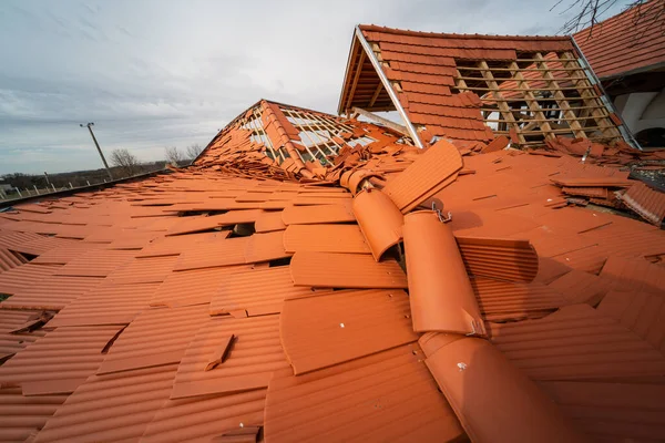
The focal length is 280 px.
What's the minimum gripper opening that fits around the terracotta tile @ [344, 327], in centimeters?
Just about 16.8 centimeters.
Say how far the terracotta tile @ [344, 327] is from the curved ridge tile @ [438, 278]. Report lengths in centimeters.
That's roughly 26.1 centimeters.
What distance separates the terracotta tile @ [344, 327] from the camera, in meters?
The camera is 0.673 meters from the terracotta tile @ [344, 327].
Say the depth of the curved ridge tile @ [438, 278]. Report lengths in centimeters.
I'd say 68.2 centimeters.
